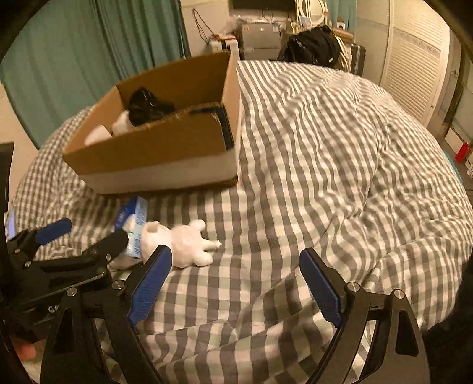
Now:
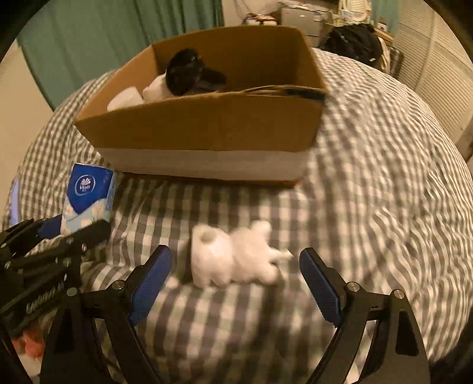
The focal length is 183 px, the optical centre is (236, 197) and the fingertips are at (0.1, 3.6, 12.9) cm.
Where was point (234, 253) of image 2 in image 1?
[173, 242]
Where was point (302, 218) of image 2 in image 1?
[243, 209]
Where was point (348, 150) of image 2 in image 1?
[281, 145]
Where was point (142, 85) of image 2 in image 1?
[110, 121]
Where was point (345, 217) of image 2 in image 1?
[278, 201]
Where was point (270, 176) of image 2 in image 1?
[209, 178]
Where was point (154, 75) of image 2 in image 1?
[119, 111]
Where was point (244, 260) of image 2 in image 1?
[181, 247]
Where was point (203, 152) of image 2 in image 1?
[156, 167]
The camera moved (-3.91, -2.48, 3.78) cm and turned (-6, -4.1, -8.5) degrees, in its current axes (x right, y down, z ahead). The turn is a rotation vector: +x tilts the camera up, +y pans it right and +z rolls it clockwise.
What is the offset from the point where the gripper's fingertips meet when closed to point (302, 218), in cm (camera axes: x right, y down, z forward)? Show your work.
Match in image 1: (243, 209)
Lens distortion: too large to triangulate
Estimated depth: about 15.7 cm
Right of the camera: about 6.0 cm
Down from the camera: about 1.9 cm
From the fingertips = (right, down, depth) - fingertips = (6.0, 1.9, 15.7) - (0.1, 3.6, 12.9) = (5.9, -1.7, 2.8) cm
Between the fingers? no
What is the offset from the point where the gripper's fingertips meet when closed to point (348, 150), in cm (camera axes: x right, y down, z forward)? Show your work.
Match in image 1: (281, 145)
Lens distortion: too large to triangulate
Estimated depth: about 16.4 cm
Right of the camera: about 12.0 cm
Down from the camera: about -5.1 cm
From the fingertips = (right, down, depth) - fingertips = (12.0, -5.1, 16.4) - (0.1, 3.6, 12.9) = (11.9, -8.7, 3.5) cm
Between the fingers? no
